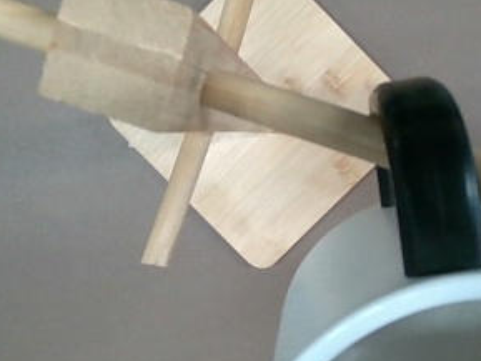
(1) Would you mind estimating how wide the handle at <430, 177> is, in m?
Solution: ~0.016m
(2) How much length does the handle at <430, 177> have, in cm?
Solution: ~3.9cm
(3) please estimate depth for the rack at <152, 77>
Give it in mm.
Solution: ~132mm
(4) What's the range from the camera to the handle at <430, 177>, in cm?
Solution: ~12.1cm
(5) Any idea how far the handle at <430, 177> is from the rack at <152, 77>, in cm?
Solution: ~6.0cm
